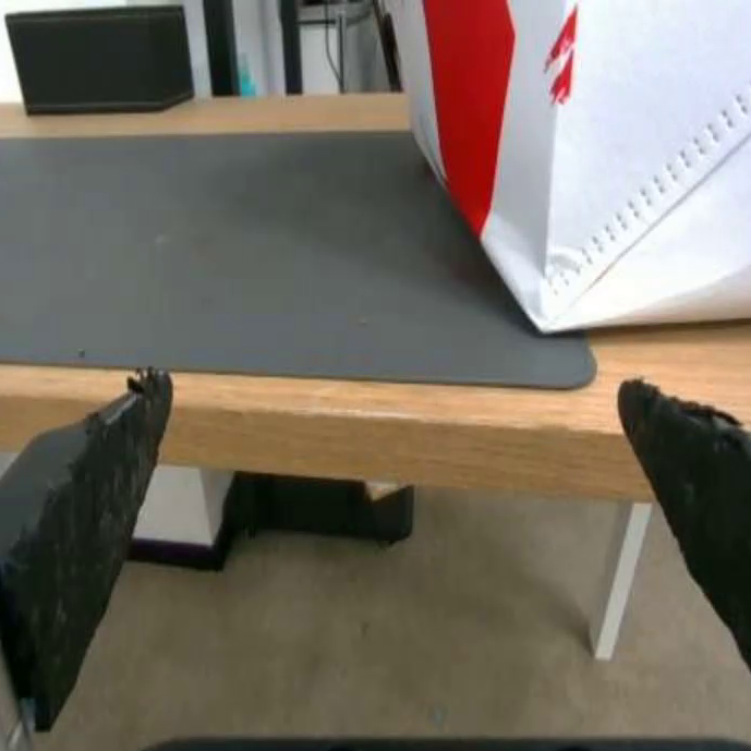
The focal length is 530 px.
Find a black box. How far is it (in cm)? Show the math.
Location: (94, 58)
Endpoints: (17, 65), (189, 55)
Size in the image = √((189 − 17)² + (65 − 55)²) = 172 px
Actual size ≈ 23.1 cm
Distance = focal length × actual size ÷ size in the image = 530 × 23.1 ÷ 172 = 71.2 cm
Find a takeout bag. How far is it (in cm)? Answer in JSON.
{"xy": [650, 159], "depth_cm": 19.5}
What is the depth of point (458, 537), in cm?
126.4
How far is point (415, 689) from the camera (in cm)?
100.2
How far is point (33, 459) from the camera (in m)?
0.09
